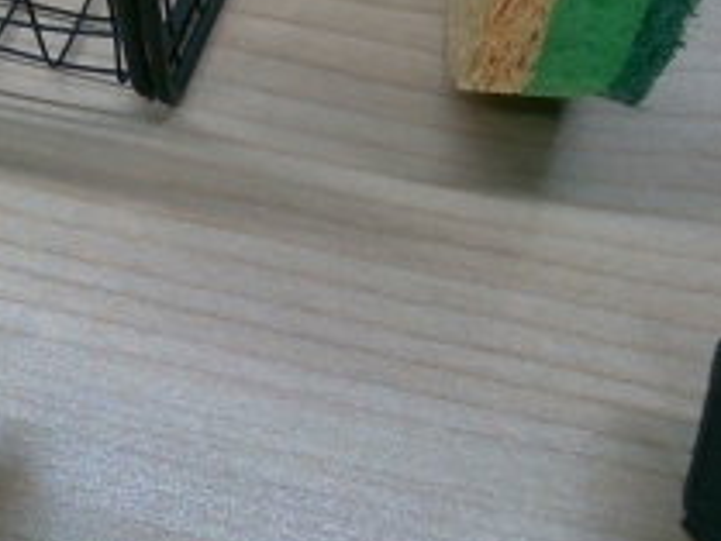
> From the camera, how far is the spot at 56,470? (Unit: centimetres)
The camera is 9 centimetres from the spot at 56,470.
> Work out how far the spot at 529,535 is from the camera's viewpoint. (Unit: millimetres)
It's roughly 95 millimetres from the lens.
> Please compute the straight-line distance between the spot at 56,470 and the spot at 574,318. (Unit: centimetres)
Roughly 7 centimetres.
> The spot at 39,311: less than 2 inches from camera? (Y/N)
N.
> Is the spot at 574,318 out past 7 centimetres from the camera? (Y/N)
Y.
